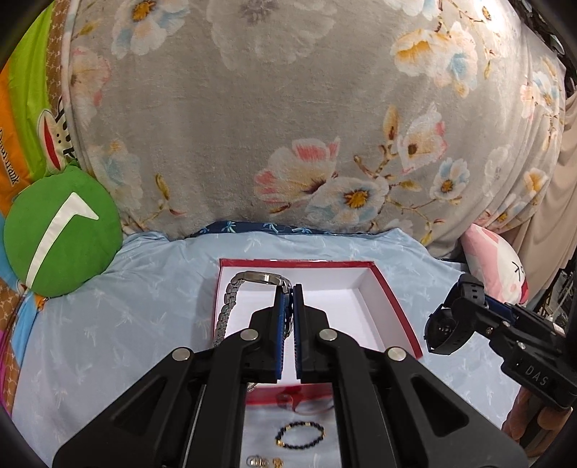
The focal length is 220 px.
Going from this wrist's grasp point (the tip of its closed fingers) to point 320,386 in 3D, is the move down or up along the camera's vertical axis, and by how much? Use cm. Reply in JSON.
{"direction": "down", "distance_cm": 17.2}

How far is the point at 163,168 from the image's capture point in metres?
0.41

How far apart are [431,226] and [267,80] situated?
65.2cm

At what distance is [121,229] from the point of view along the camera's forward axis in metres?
0.50

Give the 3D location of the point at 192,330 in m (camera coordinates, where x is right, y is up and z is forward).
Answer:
(-0.178, -0.179, 0.354)

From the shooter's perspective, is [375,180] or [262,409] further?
[375,180]

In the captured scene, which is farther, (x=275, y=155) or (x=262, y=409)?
(x=275, y=155)

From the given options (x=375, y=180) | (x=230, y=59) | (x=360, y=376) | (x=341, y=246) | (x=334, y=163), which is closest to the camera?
(x=360, y=376)

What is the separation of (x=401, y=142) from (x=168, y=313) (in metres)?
0.62

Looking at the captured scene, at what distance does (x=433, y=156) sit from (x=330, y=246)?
374 millimetres

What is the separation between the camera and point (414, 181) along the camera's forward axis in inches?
20.58

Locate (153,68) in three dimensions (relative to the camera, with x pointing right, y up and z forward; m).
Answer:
(-0.245, 0.300, 0.259)

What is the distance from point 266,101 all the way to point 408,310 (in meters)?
0.56

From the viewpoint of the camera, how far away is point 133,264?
1.412ft

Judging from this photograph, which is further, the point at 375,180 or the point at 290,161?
the point at 375,180

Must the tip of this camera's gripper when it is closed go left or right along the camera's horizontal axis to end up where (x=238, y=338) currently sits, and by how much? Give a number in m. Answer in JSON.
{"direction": "left", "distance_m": 0.018}

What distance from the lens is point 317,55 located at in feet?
0.96

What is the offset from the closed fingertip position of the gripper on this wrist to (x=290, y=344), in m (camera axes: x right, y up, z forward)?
(0.002, -0.090, 0.097)

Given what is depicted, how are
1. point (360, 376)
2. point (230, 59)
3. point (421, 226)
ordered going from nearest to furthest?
point (360, 376) < point (230, 59) < point (421, 226)

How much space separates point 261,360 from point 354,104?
17.41 inches

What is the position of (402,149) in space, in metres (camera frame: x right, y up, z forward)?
(0.270, 0.199, 0.451)

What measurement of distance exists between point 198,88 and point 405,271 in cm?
66.8

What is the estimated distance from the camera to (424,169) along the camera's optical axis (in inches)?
19.46

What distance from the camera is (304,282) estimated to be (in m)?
0.47

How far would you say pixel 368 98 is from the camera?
359 millimetres

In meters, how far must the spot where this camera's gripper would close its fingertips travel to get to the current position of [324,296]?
0.37

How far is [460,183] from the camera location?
0.53 meters
